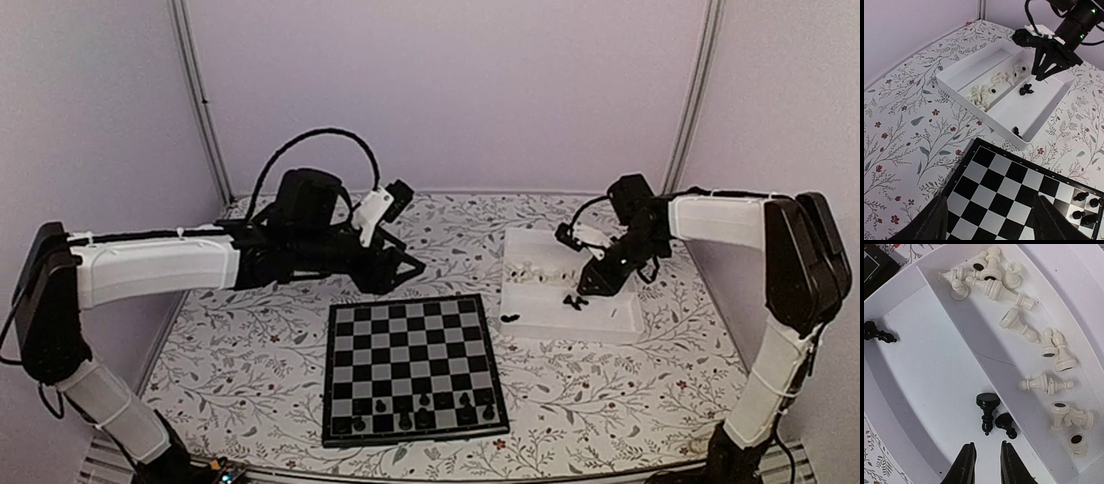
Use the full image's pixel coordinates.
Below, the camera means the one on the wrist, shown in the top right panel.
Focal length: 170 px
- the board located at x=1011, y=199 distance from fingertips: 180 mm
